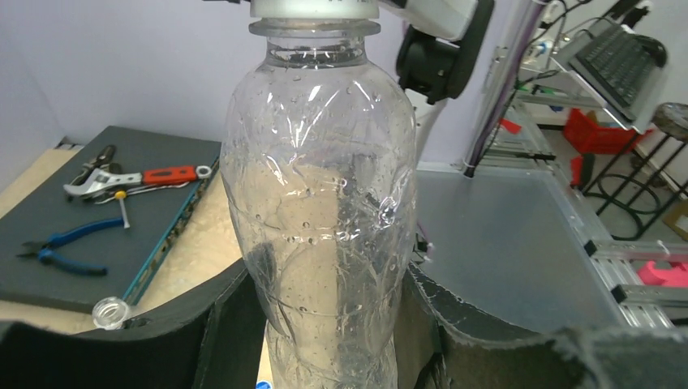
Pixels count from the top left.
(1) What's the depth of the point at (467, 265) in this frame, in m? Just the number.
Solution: 0.707
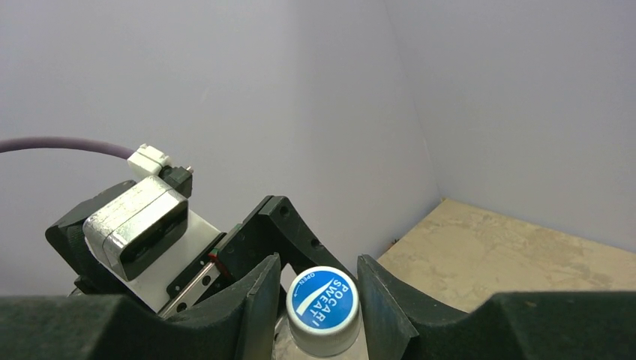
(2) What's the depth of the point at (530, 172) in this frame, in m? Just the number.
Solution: 0.708
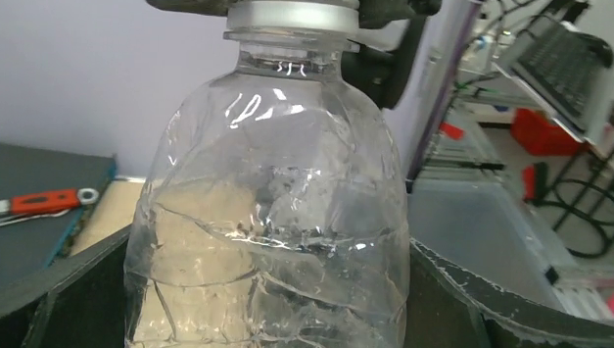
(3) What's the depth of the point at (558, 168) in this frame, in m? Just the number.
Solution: 2.565
